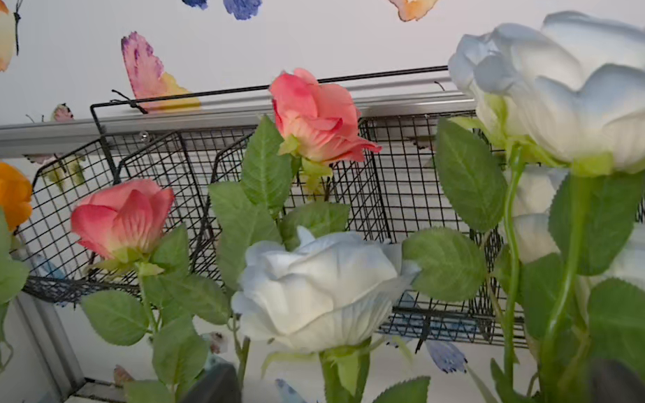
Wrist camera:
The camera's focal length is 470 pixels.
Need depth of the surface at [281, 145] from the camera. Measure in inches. 12.5
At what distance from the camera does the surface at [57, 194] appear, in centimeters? 70.7
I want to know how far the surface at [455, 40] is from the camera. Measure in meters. 0.398
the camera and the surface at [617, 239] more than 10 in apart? No.
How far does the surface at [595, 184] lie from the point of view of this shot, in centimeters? 16.0
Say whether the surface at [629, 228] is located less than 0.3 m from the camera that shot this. Yes.
